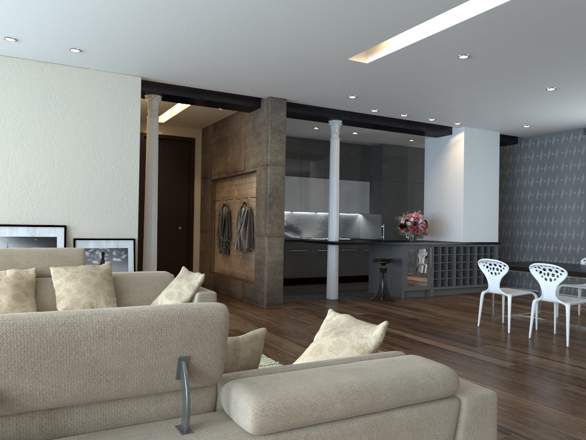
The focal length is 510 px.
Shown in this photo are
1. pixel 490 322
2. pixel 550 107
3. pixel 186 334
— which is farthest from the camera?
pixel 550 107

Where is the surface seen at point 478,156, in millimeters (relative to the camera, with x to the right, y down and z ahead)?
(3364, -1159, 9220)

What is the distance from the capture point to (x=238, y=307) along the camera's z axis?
7.24 m

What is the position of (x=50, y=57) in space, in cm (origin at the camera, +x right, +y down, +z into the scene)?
(-270, -180, 564)

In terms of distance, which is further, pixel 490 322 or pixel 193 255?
pixel 193 255

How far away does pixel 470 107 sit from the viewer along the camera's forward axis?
7644 millimetres

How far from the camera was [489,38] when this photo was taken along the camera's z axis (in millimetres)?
4841

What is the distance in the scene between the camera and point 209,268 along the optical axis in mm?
9241

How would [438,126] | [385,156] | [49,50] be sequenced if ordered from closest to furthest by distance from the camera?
[49,50], [438,126], [385,156]

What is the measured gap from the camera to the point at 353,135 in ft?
33.2

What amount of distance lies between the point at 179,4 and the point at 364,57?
2238 millimetres

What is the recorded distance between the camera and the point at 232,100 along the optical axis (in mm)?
7206

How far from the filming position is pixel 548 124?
8747 millimetres

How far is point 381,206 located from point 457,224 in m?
2.17

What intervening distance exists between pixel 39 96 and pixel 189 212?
419cm

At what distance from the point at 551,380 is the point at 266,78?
446cm

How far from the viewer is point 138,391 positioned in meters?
1.45

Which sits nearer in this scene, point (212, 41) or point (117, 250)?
point (212, 41)

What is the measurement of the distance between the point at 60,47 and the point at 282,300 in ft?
13.8

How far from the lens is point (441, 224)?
31.1 feet

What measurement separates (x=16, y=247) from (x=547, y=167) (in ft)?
29.3

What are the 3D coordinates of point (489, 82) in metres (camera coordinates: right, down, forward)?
(2.43, -1.70, 6.28)

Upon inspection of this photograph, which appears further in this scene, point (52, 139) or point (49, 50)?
point (52, 139)
